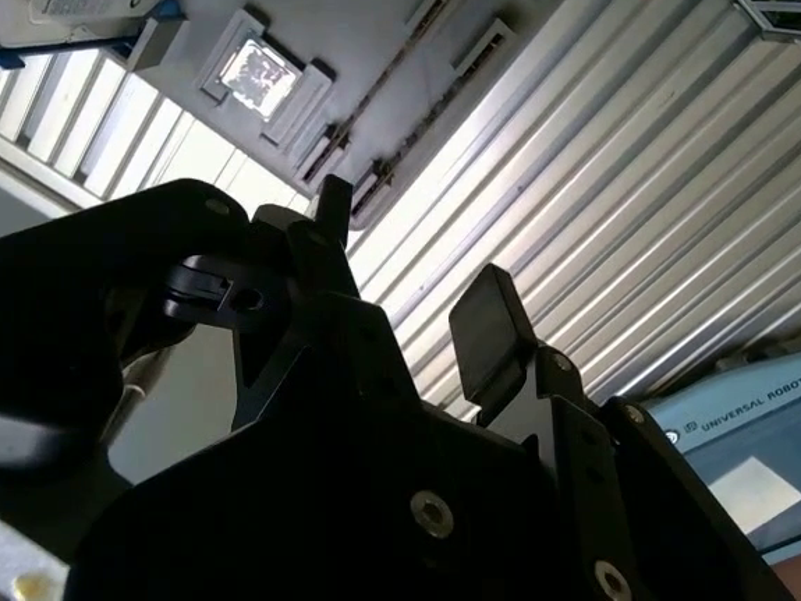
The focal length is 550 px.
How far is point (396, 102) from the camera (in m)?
0.33
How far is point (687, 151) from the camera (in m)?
0.35
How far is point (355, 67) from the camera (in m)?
0.32
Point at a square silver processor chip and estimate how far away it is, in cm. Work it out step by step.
Location: (258, 77)
Opposite edges: (233, 57), (285, 97)
Apparent size = √((285 − 233)² + (97 − 57)²) = 66 px
Actual size ≈ 3.6 cm
Distance = focal length × actual size ÷ apparent size = 550 × 3.6 ÷ 66 = 30.0 cm
